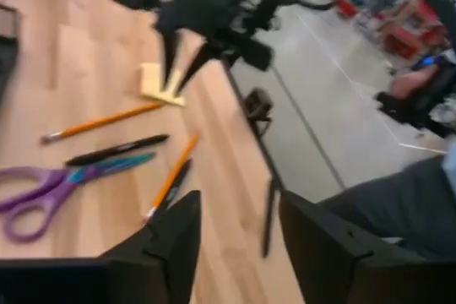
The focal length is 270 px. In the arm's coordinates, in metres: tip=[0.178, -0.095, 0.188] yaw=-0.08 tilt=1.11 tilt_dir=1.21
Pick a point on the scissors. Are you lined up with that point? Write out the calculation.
Scissors: at (24, 187)
Going straight down, the gripper lands at: (123, 297)
Gap right in the image ≈ -0.106 m
Gap up in the image ≈ 0.075 m
Image right, in the arm's axes = (cos(yaw), sin(yaw)) = (cos(-0.08), sin(-0.08)) = (0.997, -0.080)
Image up, in the arm's axes = (-sin(yaw), cos(yaw)) = (0.080, 0.997)
Move = gap right * image right + gap up * image up = -0.106 * (0.997, -0.080) + 0.075 * (0.080, 0.997) = (-0.100, 0.083) m
New position = tip + move = (0.178, -0.095) + (-0.100, 0.083) = (0.078, -0.012) m
Length of the move = sqrt((-0.100)^2 + 0.083^2) = 0.130 m
Lined up (within 0.02 m)? 0.130 >= 0.02, so no
